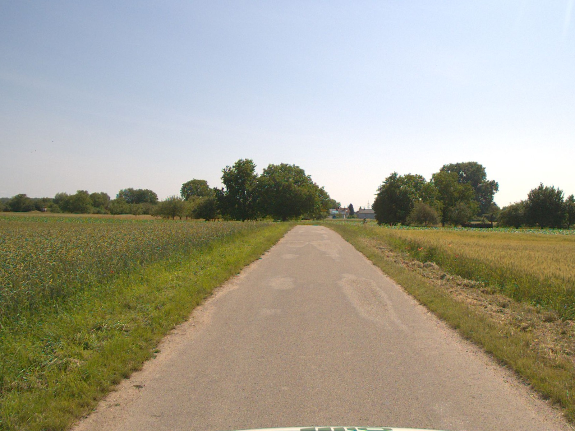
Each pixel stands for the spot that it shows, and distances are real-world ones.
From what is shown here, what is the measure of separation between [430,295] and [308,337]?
3859mm

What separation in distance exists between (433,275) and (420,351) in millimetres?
7355

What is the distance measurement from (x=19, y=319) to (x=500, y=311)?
6678mm

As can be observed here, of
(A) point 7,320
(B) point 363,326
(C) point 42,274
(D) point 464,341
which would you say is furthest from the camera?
(C) point 42,274

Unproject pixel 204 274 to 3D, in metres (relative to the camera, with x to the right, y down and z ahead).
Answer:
(-1.85, 1.27, 13.09)

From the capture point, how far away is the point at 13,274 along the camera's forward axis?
321 inches

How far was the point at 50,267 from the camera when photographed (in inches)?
364

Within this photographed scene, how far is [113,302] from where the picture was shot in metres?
9.04

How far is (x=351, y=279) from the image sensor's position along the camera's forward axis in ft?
44.2

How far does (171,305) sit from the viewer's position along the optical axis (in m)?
8.93

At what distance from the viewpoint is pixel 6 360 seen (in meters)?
5.84

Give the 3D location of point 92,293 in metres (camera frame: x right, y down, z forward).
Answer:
(-2.92, 1.11, 8.85)

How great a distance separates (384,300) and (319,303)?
1319 millimetres

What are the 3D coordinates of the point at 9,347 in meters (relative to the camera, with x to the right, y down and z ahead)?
(-2.83, 1.28, 6.07)

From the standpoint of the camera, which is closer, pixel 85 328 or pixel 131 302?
pixel 85 328

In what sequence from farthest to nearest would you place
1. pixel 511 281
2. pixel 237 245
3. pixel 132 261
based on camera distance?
1. pixel 237 245
2. pixel 132 261
3. pixel 511 281

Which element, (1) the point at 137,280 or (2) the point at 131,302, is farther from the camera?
(1) the point at 137,280

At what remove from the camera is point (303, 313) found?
895cm

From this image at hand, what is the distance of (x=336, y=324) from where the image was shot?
819cm

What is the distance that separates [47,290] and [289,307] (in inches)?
144

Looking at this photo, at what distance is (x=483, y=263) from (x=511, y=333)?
6733 mm

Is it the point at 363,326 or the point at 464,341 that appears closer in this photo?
the point at 464,341

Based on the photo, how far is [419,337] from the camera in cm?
739
